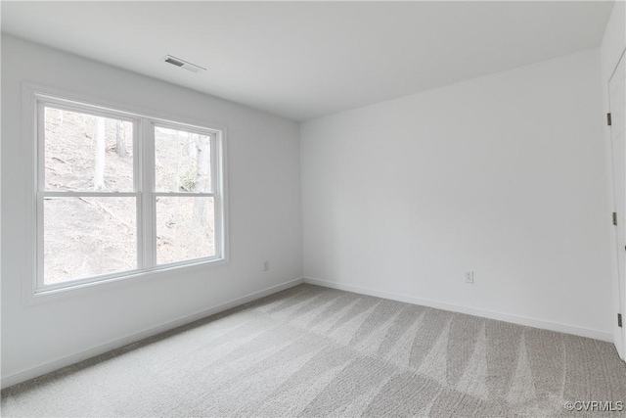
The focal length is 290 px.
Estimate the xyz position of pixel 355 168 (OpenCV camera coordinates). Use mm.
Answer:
(595, -561, 4020)

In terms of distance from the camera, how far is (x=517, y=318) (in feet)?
9.37

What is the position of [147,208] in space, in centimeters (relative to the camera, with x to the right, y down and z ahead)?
(-166, -1, 287)

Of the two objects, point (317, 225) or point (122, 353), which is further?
point (317, 225)

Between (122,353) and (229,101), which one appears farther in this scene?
(229,101)

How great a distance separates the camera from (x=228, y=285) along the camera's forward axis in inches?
140

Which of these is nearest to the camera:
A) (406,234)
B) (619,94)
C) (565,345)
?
(619,94)

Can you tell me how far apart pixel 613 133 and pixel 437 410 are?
2.40 metres

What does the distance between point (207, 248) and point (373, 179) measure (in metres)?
2.28

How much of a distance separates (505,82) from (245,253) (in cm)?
349

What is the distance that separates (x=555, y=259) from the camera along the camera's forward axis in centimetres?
268

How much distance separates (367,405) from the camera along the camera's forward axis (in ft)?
5.80

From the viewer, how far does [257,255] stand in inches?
155

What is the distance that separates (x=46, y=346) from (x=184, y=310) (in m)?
1.11

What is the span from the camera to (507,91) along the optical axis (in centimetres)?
289

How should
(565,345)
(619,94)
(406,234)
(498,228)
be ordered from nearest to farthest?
(619,94) < (565,345) < (498,228) < (406,234)

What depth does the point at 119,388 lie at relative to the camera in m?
2.01

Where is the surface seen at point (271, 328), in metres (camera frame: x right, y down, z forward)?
(-0.42, 1.21, 2.91)

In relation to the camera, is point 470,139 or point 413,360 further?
point 470,139

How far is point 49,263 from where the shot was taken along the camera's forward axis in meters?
2.32

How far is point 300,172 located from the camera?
183 inches

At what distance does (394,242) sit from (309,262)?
1480 millimetres

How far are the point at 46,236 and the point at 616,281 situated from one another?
4.55 meters
